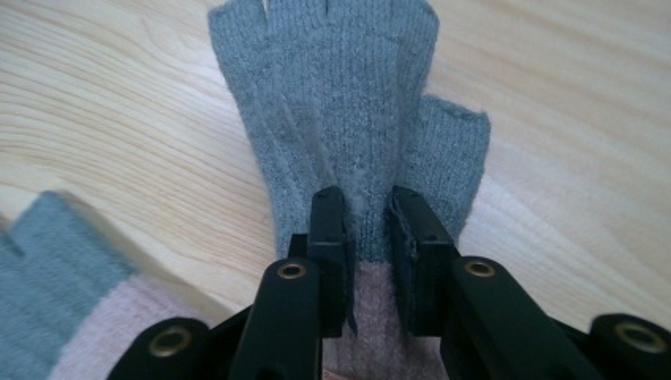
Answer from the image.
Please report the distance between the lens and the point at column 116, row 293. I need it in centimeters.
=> Its depth is about 13.0 cm.
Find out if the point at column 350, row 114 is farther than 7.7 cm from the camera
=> Yes
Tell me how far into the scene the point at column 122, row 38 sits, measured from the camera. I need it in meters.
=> That's 0.192 m.
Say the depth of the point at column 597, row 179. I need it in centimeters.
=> 16.6 cm, roughly.
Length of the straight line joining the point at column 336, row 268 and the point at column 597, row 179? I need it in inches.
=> About 6.2 in, straight-line.
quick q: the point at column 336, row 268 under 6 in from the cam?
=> Yes
